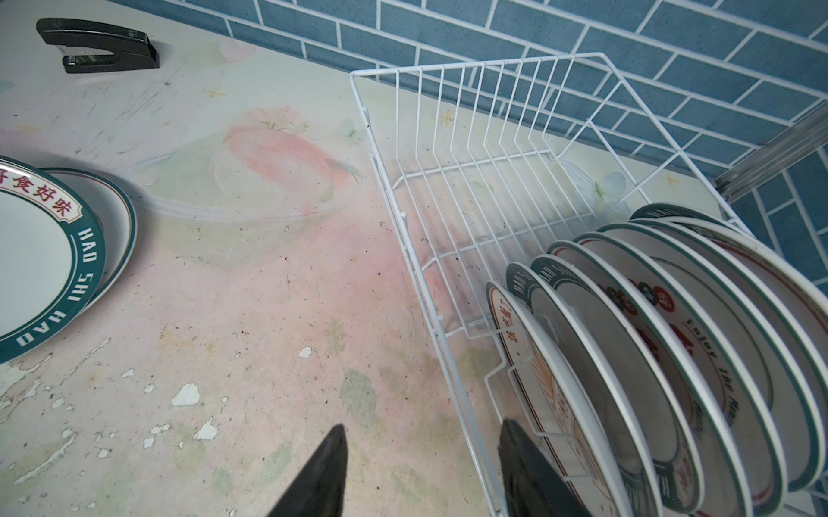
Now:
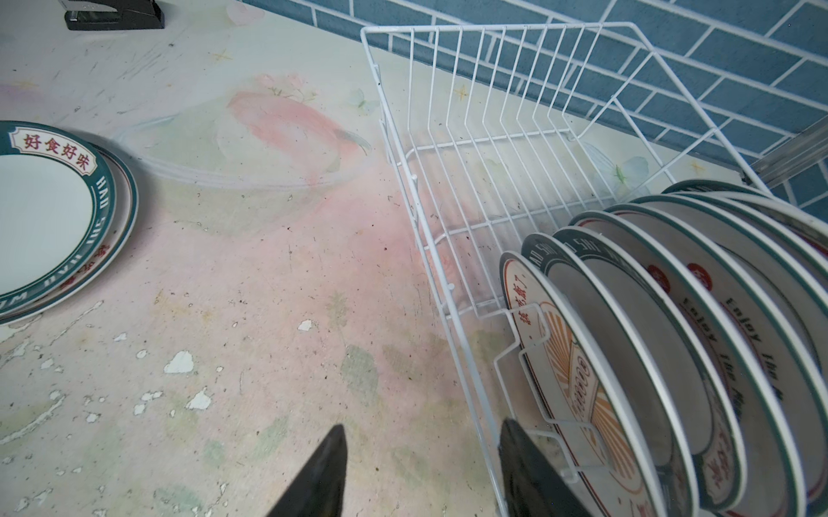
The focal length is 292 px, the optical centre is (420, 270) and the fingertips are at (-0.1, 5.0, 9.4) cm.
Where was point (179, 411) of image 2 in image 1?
[187, 442]
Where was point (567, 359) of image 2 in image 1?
[547, 381]
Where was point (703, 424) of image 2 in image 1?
[670, 435]
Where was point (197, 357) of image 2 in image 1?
[203, 388]
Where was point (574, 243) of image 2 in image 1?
[552, 268]
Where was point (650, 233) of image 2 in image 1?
[610, 262]
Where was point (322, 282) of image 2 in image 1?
[320, 309]
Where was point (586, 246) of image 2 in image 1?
[563, 271]
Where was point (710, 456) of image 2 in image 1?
[678, 463]
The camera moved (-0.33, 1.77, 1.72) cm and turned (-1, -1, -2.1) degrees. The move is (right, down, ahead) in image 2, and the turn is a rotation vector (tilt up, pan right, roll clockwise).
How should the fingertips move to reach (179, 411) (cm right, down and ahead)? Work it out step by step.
Same point in image 1: (187, 442)
Lens distortion: small, but non-square pixels can throw off triangulation
Depth by eye ≈ 23.1 cm
Right of the camera ≈ -19.2 cm
Down from the camera ≈ 10.4 cm
Offset = (right, down, depth) − fingertips = (-19.2, 10.4, 23.1) − (-0.1, 5.0, 9.4) = (-19.1, 5.4, 13.7) cm
Would the fingertips close on that exact spot? no
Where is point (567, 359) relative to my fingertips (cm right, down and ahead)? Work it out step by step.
Same point in image 1: (547, 381)
Lens distortion: small, but non-square pixels can throw off triangulation
Depth by eye ≈ 17.4 cm
Right of the camera ≈ 8.7 cm
Down from the camera ≈ 4.9 cm
Offset = (right, down, depth) − fingertips = (8.7, 4.9, 17.4) − (-0.1, 5.0, 9.4) = (8.8, -0.1, 8.0) cm
Would the fingertips close on that exact spot? no
